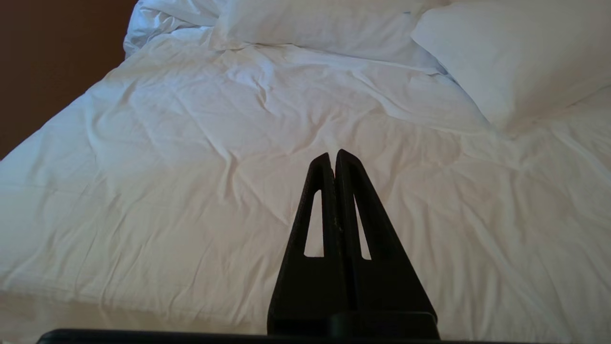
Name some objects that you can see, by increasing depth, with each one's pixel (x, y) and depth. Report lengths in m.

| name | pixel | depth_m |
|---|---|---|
| white pillow | [521, 62] | 0.650 |
| white pillow | [376, 29] | 0.889 |

